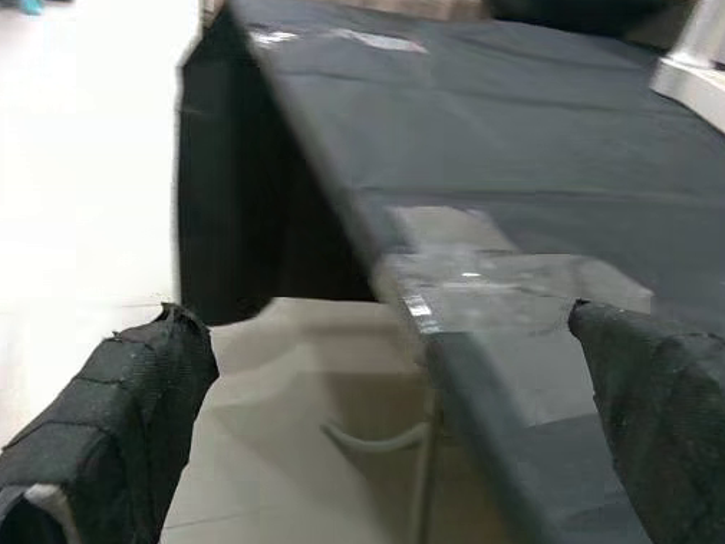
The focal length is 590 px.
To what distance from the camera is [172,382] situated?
3.36 inches

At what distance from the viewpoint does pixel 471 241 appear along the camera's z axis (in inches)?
12.18

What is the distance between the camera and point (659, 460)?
79 mm

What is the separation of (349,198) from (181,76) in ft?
1.86

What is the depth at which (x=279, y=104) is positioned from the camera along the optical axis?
48.8cm

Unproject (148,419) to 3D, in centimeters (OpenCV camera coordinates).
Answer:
(-2.8, 1.9, 7.7)

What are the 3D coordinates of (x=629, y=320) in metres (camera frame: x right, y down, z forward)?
(0.041, 0.007, 0.090)

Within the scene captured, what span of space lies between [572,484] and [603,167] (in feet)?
1.01

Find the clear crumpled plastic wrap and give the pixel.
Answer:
[494,276]

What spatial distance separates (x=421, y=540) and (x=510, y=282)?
0.57 metres

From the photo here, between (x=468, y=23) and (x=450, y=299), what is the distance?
2.128 feet

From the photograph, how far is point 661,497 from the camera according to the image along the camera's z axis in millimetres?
78

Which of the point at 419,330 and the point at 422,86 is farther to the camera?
the point at 422,86

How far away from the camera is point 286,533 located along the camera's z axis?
853mm

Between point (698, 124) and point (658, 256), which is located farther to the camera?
point (698, 124)

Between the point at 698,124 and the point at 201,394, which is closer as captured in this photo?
the point at 201,394

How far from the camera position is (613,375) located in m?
0.09

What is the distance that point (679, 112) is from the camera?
0.62m
